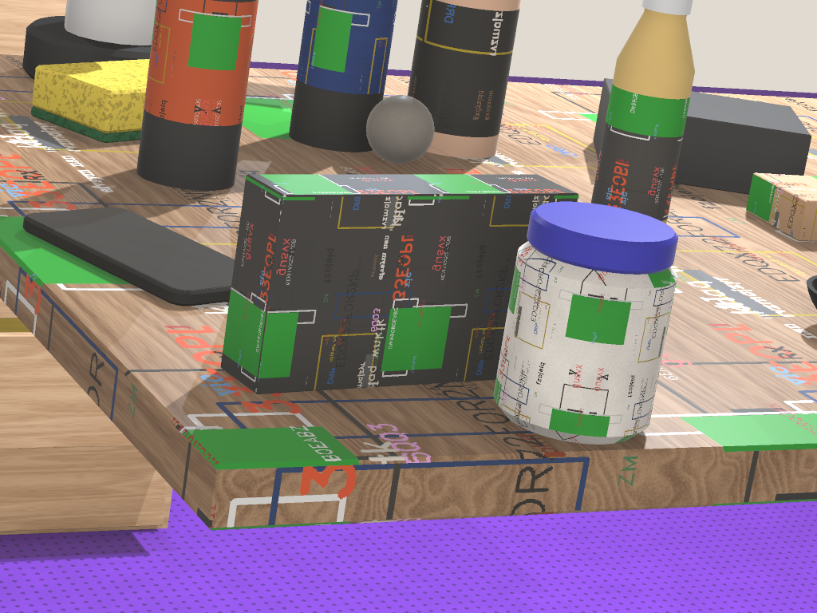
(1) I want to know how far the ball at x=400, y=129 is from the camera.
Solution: The camera is separated from the ball at x=400, y=129 by 4.8 ft.
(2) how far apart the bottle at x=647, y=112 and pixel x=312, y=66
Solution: In the real scene, the bottle at x=647, y=112 and pixel x=312, y=66 are separated by 0.8 ft, point to point.
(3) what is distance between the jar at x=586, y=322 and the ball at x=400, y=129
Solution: The 3D distance between the jar at x=586, y=322 and the ball at x=400, y=129 comes to 1.6 ft.
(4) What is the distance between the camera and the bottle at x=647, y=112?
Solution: In camera coordinates, the bottle at x=647, y=112 has a depth of 4.5 ft.
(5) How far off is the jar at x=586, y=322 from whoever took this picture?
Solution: The scene depth at the jar at x=586, y=322 is 3.3 ft.
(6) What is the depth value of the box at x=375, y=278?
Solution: The box at x=375, y=278 lies at roughly 3.4 ft from the camera.
